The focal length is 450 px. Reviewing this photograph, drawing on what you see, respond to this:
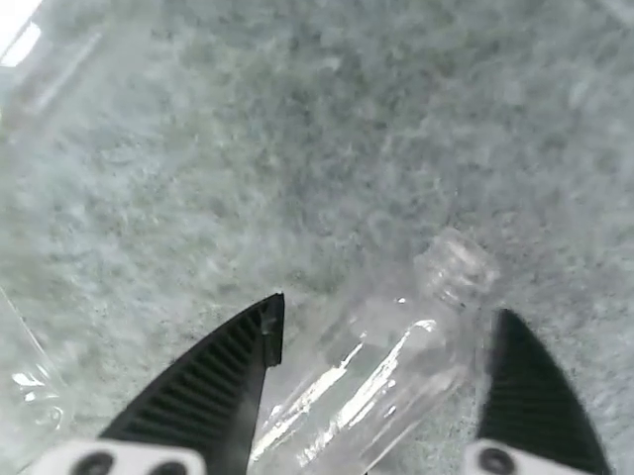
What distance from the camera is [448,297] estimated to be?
14.6cm

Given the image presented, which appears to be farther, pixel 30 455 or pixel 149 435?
pixel 30 455

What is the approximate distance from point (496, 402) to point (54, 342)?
15.0 centimetres

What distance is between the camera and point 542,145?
12.4cm

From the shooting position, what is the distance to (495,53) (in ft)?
0.376

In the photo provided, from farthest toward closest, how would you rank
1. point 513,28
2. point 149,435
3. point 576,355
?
point 576,355 → point 513,28 → point 149,435

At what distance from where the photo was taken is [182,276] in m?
0.147

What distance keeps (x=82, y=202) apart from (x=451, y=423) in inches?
5.84

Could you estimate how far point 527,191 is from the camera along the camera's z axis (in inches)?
5.10

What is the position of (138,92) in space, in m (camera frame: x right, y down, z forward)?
(-0.051, -0.040, 0.122)

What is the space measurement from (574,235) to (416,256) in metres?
0.047

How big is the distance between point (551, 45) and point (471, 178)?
38 mm

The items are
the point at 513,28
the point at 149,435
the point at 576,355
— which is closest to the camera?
the point at 149,435

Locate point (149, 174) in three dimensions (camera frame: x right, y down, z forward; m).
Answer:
(-0.052, -0.019, 0.132)

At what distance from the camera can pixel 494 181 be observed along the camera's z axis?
0.422 feet

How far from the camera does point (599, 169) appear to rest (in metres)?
0.126

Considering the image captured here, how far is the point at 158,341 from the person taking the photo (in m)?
0.159

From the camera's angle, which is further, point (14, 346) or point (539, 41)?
point (14, 346)

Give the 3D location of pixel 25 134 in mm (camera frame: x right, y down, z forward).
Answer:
(-87, -30, 129)

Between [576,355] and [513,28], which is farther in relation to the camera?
[576,355]

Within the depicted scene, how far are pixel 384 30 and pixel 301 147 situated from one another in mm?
37

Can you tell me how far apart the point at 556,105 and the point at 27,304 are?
178 mm

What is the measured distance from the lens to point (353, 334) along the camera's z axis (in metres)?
0.153
